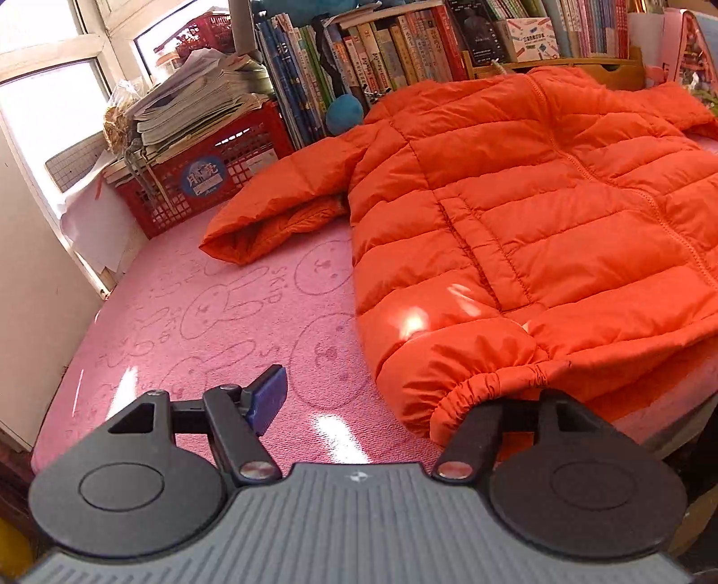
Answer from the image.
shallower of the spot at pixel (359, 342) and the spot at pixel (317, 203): The spot at pixel (359, 342)
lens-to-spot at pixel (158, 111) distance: 46 centimetres
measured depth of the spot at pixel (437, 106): 31 centimetres
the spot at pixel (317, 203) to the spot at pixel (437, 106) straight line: 17 centimetres
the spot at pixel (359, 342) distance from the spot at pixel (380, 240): 8 centimetres
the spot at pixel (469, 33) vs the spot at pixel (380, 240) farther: The spot at pixel (469, 33)
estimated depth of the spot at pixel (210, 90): 44 centimetres
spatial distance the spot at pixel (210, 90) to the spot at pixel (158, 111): 12 centimetres
